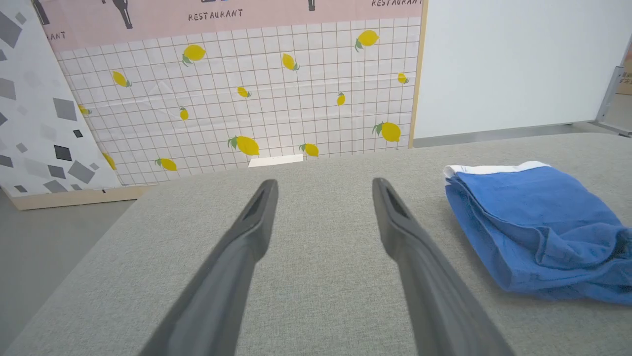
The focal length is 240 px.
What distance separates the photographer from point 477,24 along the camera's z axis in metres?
0.992

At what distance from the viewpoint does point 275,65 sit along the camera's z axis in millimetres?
834

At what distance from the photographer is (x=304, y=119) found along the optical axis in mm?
937

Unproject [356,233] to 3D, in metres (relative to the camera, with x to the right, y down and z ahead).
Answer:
(0.051, 0.079, 0.290)

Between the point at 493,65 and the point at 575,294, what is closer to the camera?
the point at 575,294

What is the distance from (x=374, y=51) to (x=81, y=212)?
4.539 ft

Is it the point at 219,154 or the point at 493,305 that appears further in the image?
the point at 219,154

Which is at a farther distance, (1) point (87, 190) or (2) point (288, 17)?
(1) point (87, 190)

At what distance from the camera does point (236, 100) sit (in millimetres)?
881

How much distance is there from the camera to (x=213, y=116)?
902mm

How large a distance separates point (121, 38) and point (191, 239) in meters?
0.822

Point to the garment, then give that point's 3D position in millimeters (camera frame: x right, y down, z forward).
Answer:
(537, 217), at (226, 50, 234)

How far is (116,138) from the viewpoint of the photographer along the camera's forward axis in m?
0.911

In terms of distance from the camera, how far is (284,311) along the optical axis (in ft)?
0.719

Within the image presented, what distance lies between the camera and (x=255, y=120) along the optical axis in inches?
36.34

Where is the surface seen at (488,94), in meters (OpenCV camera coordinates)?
(0.843, -0.359, 1.143)

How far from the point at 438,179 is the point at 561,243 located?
19.5cm

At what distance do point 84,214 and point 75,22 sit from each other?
757mm
